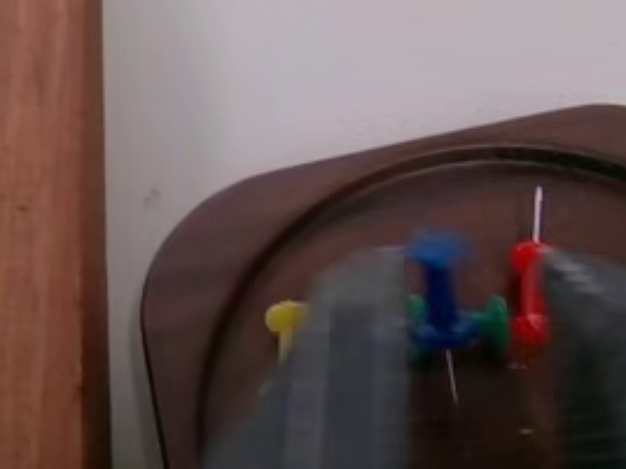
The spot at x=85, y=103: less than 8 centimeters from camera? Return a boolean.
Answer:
false
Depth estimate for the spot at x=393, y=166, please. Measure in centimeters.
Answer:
~13.9 centimeters
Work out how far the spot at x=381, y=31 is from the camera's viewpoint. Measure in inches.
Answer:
~6.9 inches
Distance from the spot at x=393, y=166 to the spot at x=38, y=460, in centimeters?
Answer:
~6.6 centimeters
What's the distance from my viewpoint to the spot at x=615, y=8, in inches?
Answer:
~7.1 inches
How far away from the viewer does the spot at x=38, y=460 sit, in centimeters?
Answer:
~10.7 centimeters
